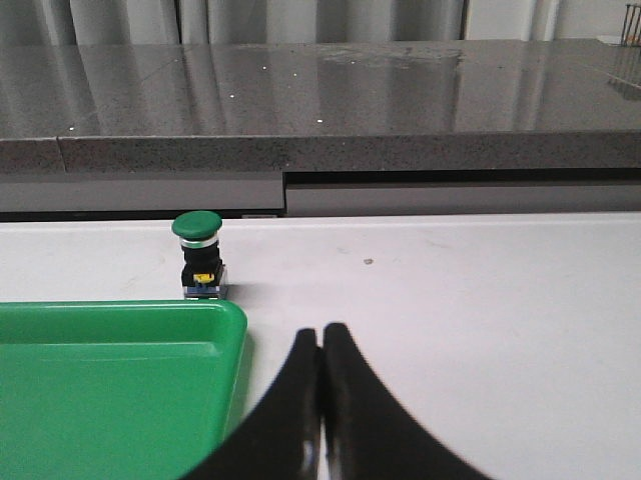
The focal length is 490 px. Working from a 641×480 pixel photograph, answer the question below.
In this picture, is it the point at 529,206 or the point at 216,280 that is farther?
the point at 529,206

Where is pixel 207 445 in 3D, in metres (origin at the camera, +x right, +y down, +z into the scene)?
(-0.059, 0.117, 0.267)

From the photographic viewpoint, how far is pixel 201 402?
328 mm

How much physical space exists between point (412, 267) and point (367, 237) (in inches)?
2.76

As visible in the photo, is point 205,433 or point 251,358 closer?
point 205,433

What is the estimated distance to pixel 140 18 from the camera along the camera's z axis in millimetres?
1042

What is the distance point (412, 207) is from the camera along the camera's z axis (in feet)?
1.85

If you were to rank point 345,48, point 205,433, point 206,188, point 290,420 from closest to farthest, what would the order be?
point 290,420
point 205,433
point 206,188
point 345,48

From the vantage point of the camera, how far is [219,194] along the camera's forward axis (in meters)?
0.55

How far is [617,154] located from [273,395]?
54.4 centimetres

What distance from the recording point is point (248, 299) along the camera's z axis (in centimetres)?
42.6

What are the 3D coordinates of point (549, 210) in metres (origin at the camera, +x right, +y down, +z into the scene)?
(0.266, -0.021, 0.568)

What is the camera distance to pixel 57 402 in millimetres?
328

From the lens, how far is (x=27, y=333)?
0.38 meters

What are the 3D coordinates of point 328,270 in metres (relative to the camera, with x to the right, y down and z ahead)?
(0.010, 0.040, 0.465)

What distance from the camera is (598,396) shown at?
33.1 centimetres

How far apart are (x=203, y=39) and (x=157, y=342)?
84.4 cm

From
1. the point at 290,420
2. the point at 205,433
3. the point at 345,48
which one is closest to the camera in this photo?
the point at 290,420

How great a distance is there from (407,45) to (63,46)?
70.4cm

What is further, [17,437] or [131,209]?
[131,209]

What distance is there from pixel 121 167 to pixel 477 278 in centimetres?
37.4

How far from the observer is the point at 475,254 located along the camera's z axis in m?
0.49

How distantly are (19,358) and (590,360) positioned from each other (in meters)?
0.42
